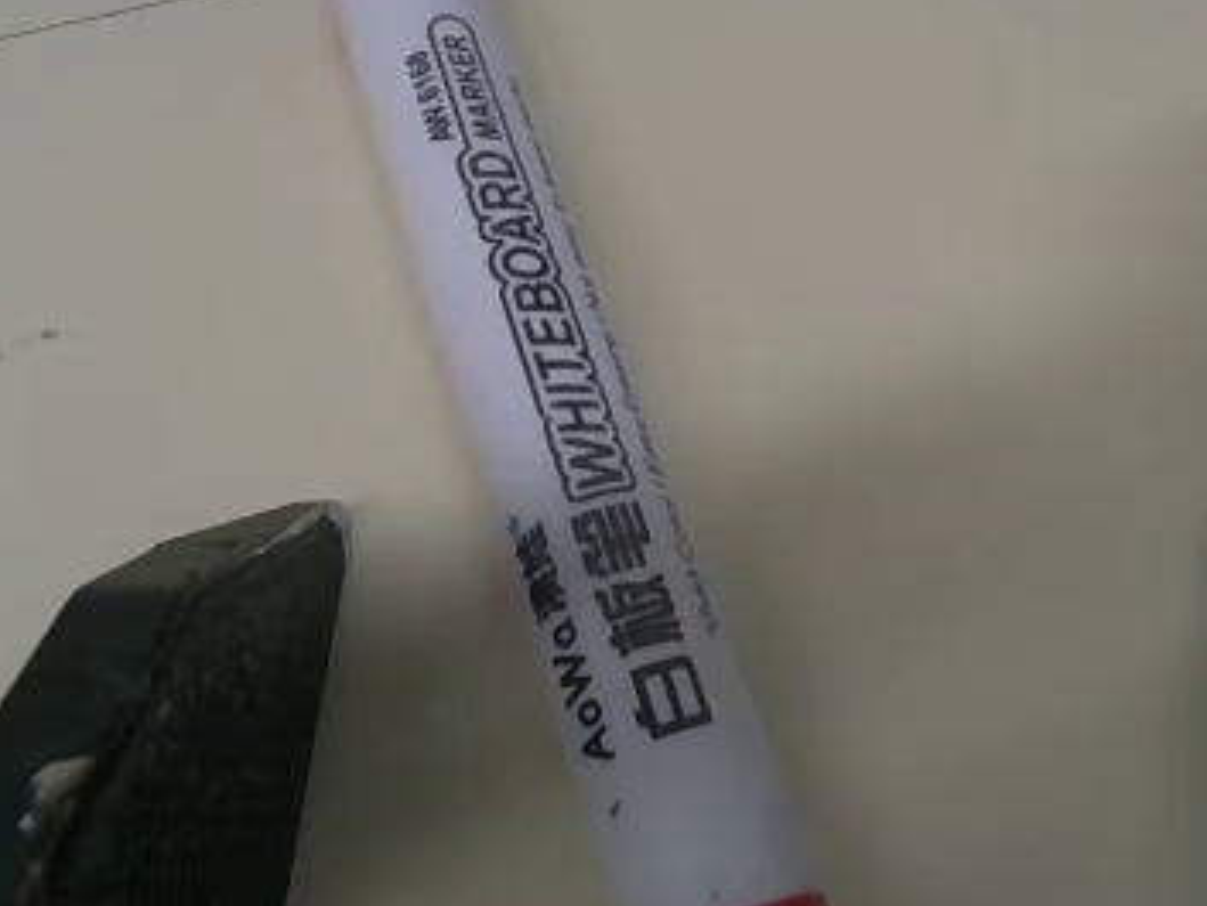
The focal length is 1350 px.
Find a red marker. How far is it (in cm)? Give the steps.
Pixel: (582, 627)
Edge pixels: (528, 603), (689, 546)
Span in the image = sqrt((689 - 528)^2 + (603 - 546)^2) = 171 px
True span ≈ 1.2 cm
Distance from the camera = focal length * true span / span in the image = 1350 * 1.2 / 171 = 9.5 cm
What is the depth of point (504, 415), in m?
0.100
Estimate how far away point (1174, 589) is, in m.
0.104
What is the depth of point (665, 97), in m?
0.127
